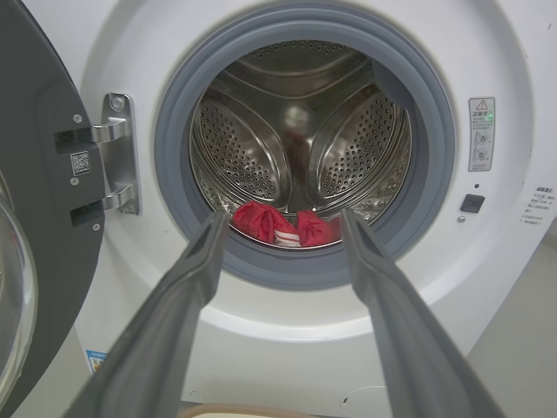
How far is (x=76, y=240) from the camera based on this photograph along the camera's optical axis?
0.291 metres

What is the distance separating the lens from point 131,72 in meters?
0.291

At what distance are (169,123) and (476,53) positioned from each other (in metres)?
0.317

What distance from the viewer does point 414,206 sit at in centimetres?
34.7

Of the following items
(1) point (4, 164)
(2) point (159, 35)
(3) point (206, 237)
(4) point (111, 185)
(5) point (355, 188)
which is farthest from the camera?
(5) point (355, 188)

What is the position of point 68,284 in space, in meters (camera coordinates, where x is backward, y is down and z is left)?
(-0.297, 0.076, 0.213)

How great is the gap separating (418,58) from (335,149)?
0.439m

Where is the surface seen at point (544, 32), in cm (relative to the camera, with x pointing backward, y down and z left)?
(-23.3, -15.9, -23.9)

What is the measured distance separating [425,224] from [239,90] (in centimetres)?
48.7

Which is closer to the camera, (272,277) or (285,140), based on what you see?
(272,277)

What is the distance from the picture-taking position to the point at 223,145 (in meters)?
0.718

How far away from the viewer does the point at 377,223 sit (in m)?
0.413

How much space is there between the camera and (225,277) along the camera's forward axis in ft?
1.355

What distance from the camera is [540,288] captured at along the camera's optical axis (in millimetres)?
978

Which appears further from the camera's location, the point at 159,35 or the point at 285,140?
the point at 285,140

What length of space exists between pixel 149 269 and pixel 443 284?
399 mm

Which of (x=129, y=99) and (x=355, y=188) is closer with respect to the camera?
(x=129, y=99)

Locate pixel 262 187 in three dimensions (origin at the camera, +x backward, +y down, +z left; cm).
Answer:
(-76.0, -5.7, 4.2)

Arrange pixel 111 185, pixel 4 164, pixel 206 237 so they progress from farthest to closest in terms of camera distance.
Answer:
1. pixel 111 185
2. pixel 4 164
3. pixel 206 237

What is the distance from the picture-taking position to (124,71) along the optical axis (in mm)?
291

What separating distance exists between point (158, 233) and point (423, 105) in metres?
0.349

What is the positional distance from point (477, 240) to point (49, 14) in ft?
1.705

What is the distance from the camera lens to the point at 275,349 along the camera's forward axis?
0.447 m
